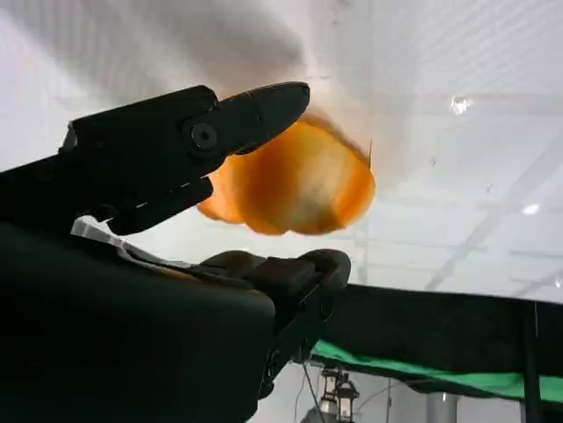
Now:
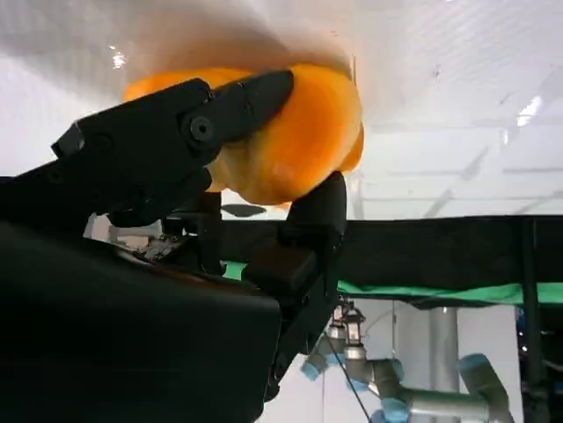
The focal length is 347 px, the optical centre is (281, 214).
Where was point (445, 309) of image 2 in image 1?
[444, 397]
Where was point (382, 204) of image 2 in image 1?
[384, 271]
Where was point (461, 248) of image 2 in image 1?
[461, 328]
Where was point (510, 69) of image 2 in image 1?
[493, 162]
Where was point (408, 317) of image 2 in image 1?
[404, 400]
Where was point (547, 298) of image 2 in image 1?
[550, 395]
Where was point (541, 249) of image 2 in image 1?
[543, 340]
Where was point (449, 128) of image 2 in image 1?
[446, 205]
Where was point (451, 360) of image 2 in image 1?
out of view
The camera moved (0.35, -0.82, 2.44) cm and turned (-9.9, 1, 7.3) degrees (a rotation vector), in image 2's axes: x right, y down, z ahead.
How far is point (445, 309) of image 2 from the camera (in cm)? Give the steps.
Match in image 1: (444, 397)
Lens distortion: small
With the camera's turn undone = (444, 397) rotated by (9.9, -1, -7.3) degrees = (443, 306)
Shift in y = 306 - 309 = -3 px, too small to triangulate
Depth ~ 153.0 cm
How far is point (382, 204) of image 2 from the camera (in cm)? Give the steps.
Match in image 1: (384, 271)
Lens distortion: small
With the camera's turn undone = (384, 271) rotated by (9.9, -1, -7.3) degrees = (379, 198)
Shift in y = 198 - 204 = -6 px, too small to triangulate
Depth ~ 40.0 cm
